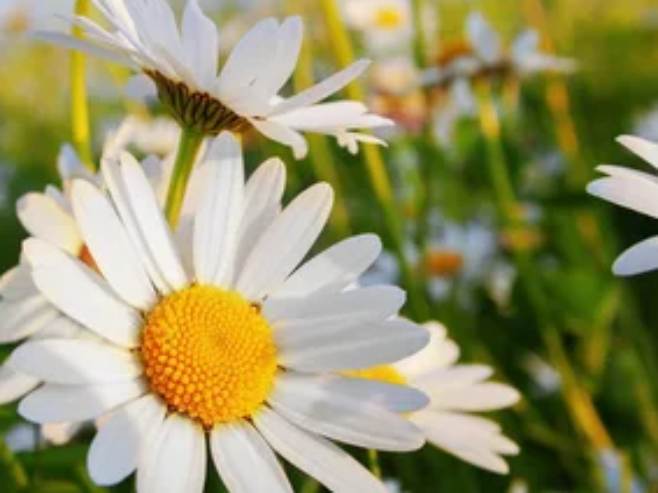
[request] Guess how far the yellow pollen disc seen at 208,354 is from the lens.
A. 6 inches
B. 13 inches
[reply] A
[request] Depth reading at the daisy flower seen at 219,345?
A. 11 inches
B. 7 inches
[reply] B
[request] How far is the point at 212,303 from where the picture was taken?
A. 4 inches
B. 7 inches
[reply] B
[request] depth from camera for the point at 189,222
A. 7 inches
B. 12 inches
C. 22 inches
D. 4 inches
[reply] A
